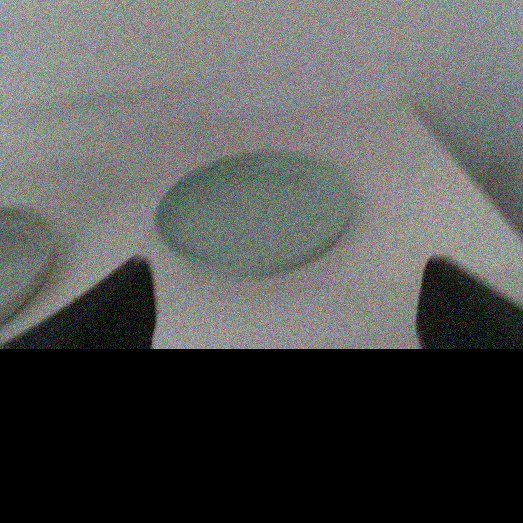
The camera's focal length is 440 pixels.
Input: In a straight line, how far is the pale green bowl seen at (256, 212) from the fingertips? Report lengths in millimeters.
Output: 309 mm.
